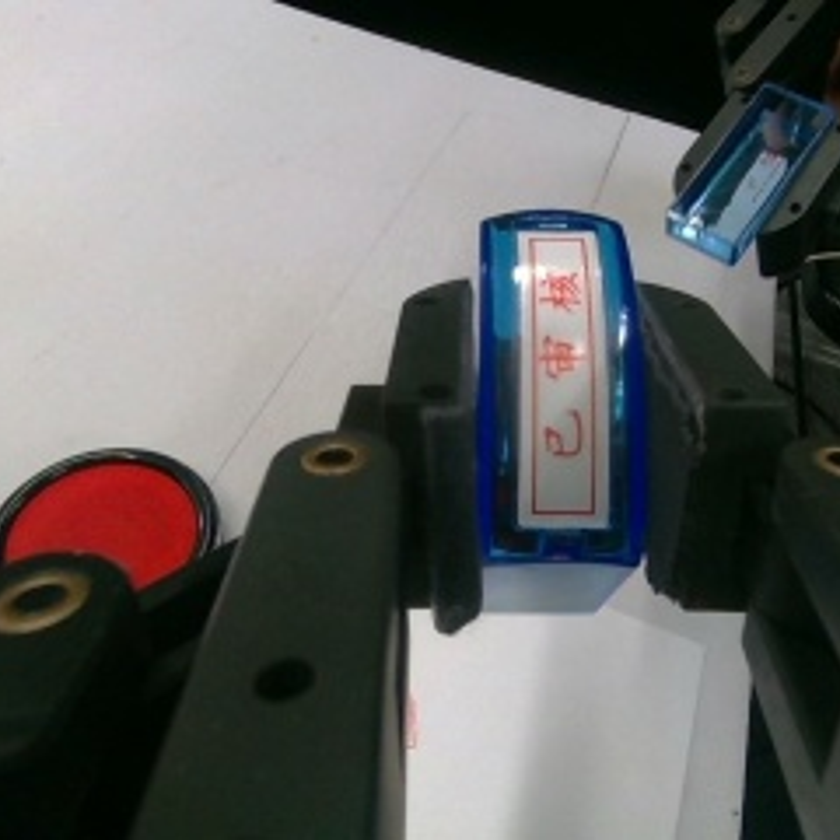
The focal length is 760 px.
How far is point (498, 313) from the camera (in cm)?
10.4
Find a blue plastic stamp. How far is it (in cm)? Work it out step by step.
Position in the image: (722, 211)
Opposite edges: (696, 247), (799, 97)
Size in the image = sqrt((799 - 696)^2 + (247 - 97)^2) = 182 px
Actual size ≈ 5.2 cm
Depth = focal length * actual size / size in the image = 760 * 5.2 / 182 = 21.7 cm
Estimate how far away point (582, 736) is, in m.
0.23
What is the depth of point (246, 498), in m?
0.27
